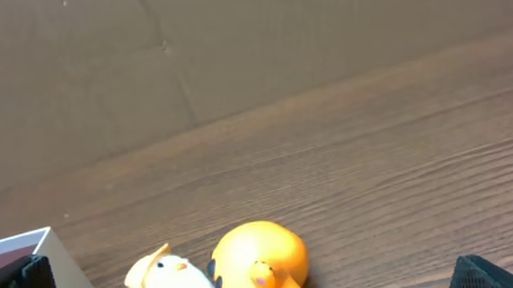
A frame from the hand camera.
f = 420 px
Sweeping a sheet leftward across the whole view, which ends up covered last: the yellow hat at (136, 277) or the orange rubber duck at (259, 265)?
the yellow hat

Suppose each object is pasted where the other one was. Is the yellow hat at (136, 277) now to the left or right of the orange rubber duck at (259, 265)?
right

